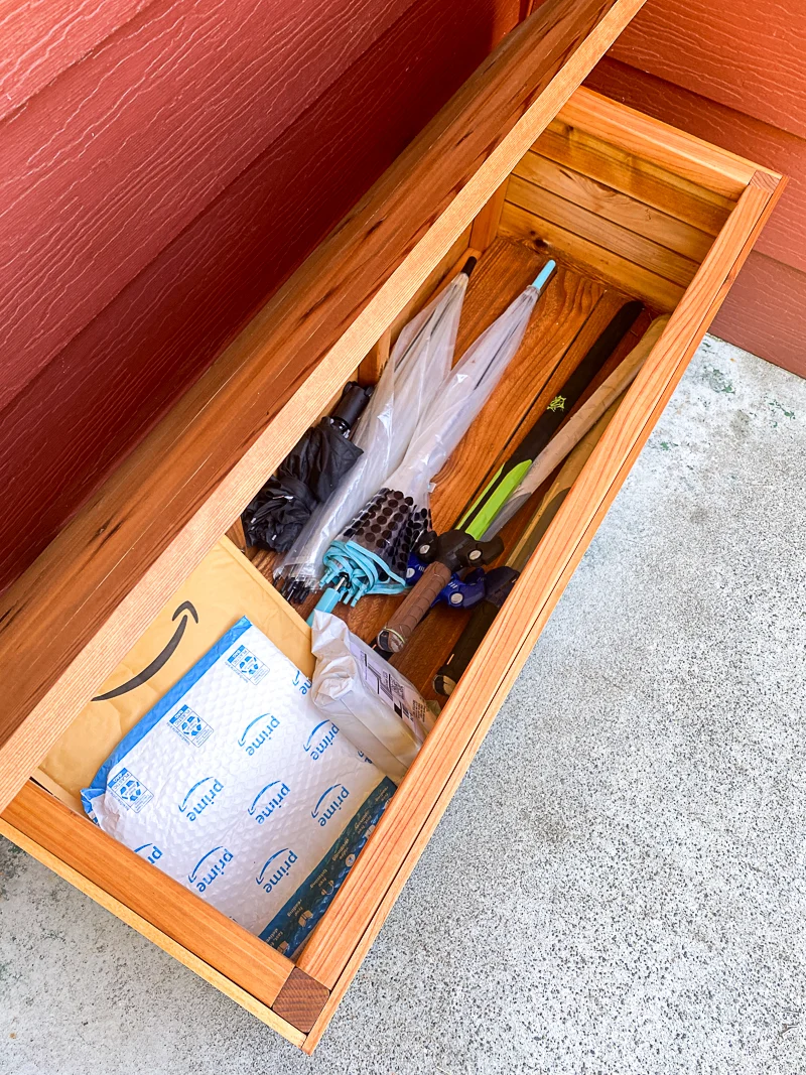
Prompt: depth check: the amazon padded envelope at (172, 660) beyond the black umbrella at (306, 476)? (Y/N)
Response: N

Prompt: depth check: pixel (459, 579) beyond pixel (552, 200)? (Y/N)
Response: N

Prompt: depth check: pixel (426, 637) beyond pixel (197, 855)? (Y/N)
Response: Y

